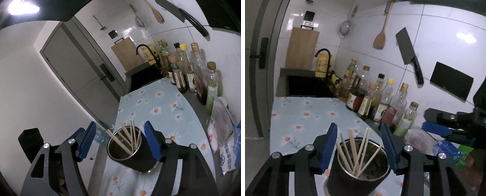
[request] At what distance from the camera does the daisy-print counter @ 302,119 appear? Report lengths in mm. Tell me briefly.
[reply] The daisy-print counter @ 302,119 sits about 451mm away.
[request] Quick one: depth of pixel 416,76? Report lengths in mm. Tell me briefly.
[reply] It's about 485mm away.
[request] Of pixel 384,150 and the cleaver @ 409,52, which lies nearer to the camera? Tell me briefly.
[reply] Going with pixel 384,150.
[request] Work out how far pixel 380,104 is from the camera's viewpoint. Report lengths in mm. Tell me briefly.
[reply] 556mm.
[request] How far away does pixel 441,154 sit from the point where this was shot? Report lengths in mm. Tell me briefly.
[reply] 68mm, roughly.
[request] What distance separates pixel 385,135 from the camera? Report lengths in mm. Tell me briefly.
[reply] 106mm or so.
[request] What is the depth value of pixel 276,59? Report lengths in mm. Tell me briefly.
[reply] Around 777mm.
